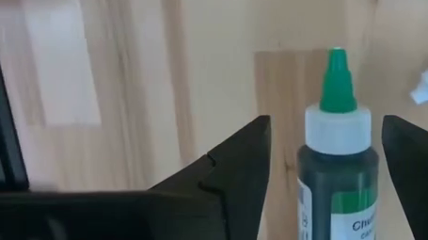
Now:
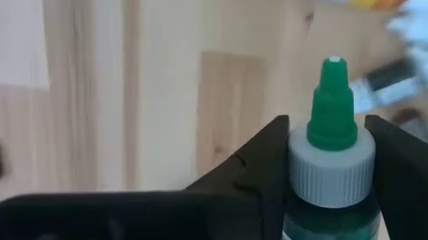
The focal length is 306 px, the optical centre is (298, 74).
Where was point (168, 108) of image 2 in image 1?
[227, 125]
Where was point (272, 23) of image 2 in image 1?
[332, 5]
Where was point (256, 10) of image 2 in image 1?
out of view
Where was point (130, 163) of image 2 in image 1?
hidden
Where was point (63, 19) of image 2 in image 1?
[106, 43]
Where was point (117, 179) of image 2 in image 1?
hidden
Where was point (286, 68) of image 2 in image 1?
[356, 56]
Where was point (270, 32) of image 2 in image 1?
[331, 17]
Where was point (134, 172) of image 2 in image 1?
hidden
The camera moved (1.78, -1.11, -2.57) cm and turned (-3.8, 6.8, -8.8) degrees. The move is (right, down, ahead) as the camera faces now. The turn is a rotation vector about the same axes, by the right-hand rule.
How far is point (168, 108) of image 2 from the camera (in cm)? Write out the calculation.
In image 1: (227, 125)
Lens distortion: small
Corrected for the turn = (227, 125) rotated by (3.8, -6.8, 8.8) degrees = (183, 91)
Disparity in y = 91 - 108 = -17 px
Pixels from centre = 91 - 74 = 17 px
Depth = (focal length * move down - pixels from centre * move ahead) / disparity = (306 * (-1.11) - 17 * (-2.57)) / (-17) = (-339.66 - (-43.69)) / (-17) = -295.97 / (-17) = 17.4 cm
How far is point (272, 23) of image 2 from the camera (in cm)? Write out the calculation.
In image 1: (332, 5)
Lens distortion: small
Corrected for the turn = (332, 5) rotated by (3.8, -6.8, 8.8) degrees = (308, -13)
Disparity in x = 308 - 272 = 36 px
Pixels from centre = 308 - 298 = 10 px
Depth = (focal length * move right - pixels from centre * move ahead) / disparity = (306 * 1.78 - 10 * (-2.57)) / 36 = (544.68 - (-25.7)) / 36 = 570.38 / 36 = 15.8 cm
